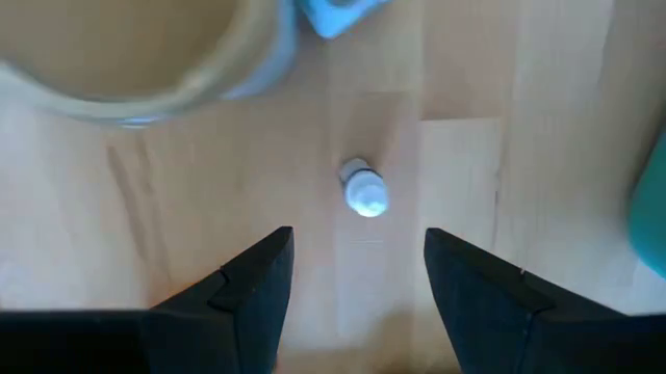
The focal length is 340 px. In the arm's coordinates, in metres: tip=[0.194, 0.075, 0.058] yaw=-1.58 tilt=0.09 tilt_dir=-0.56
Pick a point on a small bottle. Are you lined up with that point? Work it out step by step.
Small bottle: pixel (364, 186)
Going straight down, the gripper lands at: (352, 204)
Offset right in the image ≈ 0.005 m
Offset up in the image ≈ 0.008 m
Image right, in the arm's axes = (cos(yaw), sin(yaw)) = (cos(-1.58), sin(-1.58)) = (-0.009, -1.000)
Image up, in the arm's axes = (-sin(yaw), cos(yaw)) = (1.000, -0.009)
Move = offset right × image right + offset up × image up = 0.005 × (-0.009, -1.000) + 0.008 × (1.000, -0.009) = (0.008, -0.005) m
New position = tip + move = (0.194, 0.075) + (0.008, -0.005) = (0.202, 0.070) m
Distance to move = √(0.008² + (-0.005)²) = 0.009 m
Lined up (within 0.02 m)? 0.009 < 0.02, so yes
